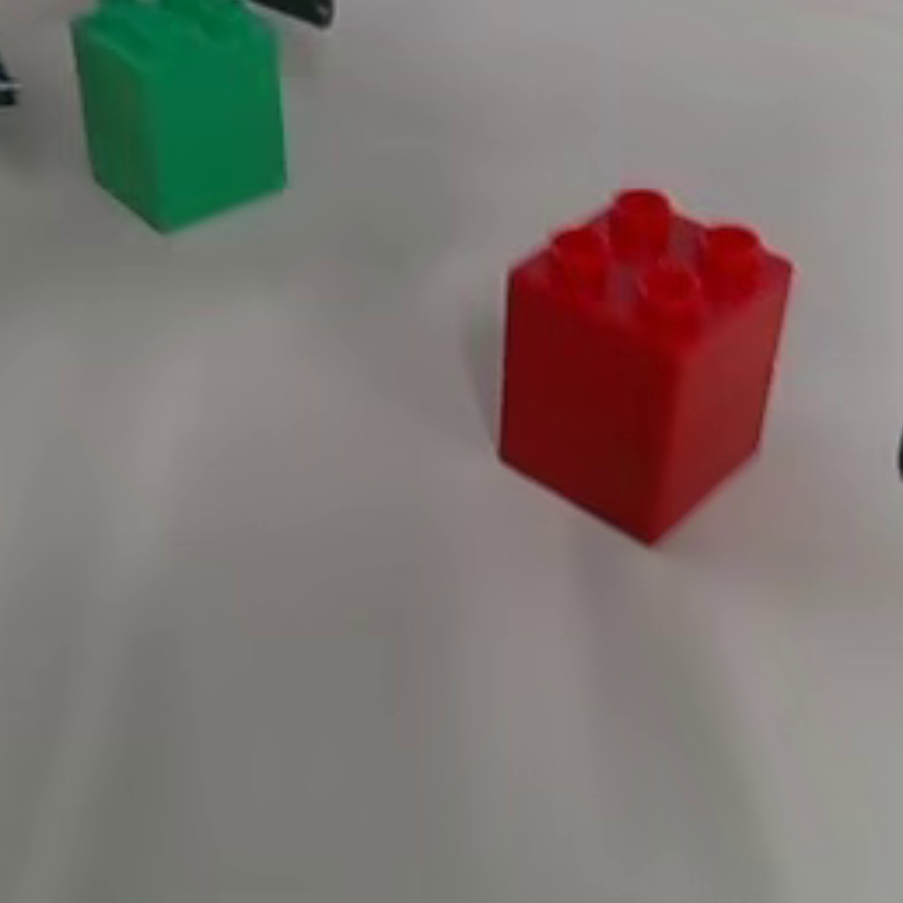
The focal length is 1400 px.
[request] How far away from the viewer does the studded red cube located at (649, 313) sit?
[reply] 0.19 m
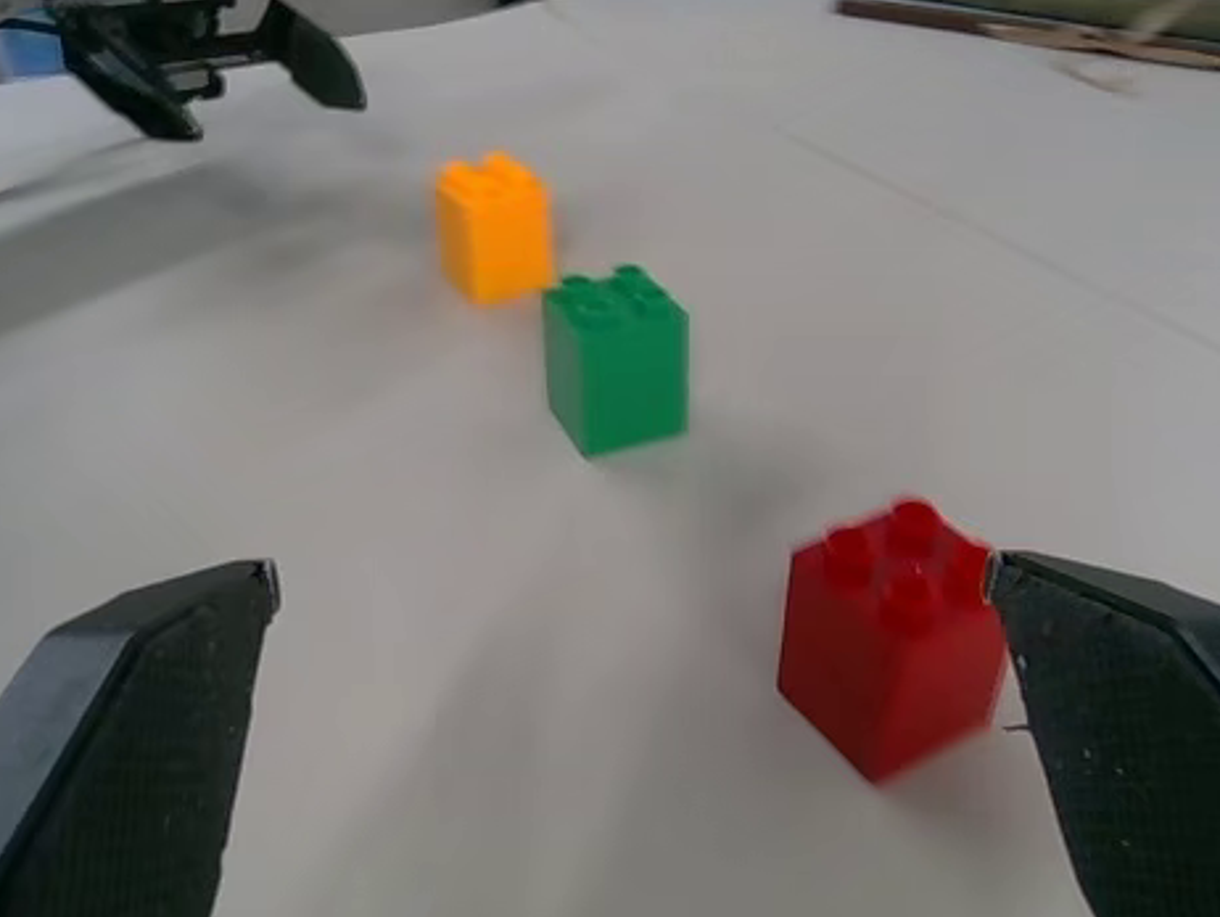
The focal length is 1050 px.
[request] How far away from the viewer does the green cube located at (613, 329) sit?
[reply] 0.27 m
